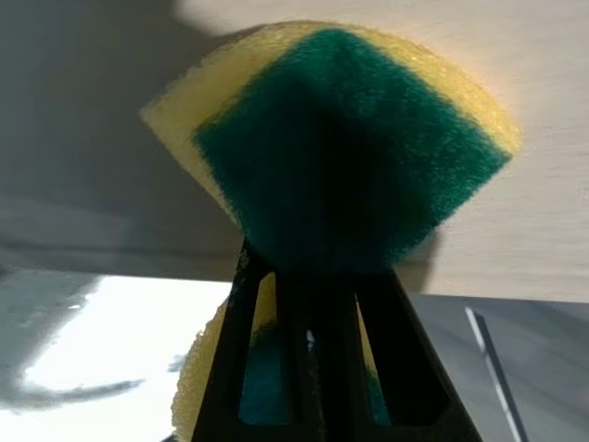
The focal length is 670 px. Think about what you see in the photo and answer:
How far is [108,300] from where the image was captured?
0.900 ft

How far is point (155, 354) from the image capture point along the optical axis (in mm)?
287

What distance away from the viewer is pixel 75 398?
0.903 feet

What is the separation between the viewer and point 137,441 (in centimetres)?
29.0

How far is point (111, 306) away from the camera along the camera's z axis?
0.903 ft

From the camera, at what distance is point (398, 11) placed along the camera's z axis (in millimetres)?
128

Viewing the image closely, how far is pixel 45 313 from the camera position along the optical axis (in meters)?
0.27

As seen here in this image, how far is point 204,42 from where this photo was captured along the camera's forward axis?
130 millimetres
